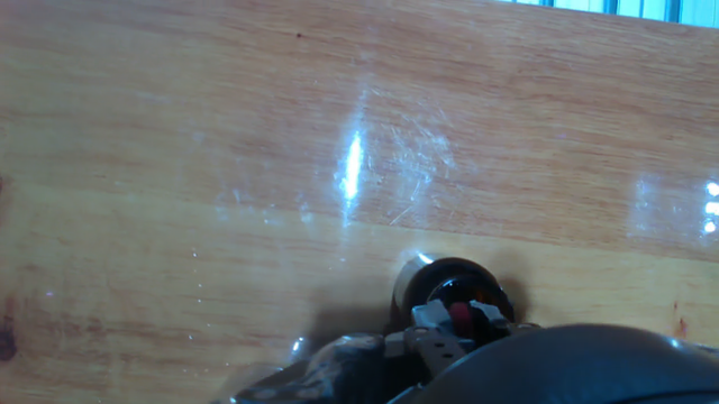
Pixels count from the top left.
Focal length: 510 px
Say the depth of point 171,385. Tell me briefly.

Relative to the camera, point 171,385 sits at a depth of 0.331m.

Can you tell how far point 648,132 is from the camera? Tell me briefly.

The estimated depth of point 648,132 from the camera is 0.350m.

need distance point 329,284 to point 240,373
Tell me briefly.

Taking depth into account, point 329,284 and point 240,373 are 0.081m apart.

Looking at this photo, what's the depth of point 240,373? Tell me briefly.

The depth of point 240,373 is 0.333m.

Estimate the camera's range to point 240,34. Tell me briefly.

Point 240,34 sits 0.347m from the camera.

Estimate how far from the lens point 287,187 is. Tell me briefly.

Measured from the camera, point 287,187 is 0.341m away.

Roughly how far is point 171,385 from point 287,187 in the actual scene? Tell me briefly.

Point 171,385 and point 287,187 are 0.148m apart.

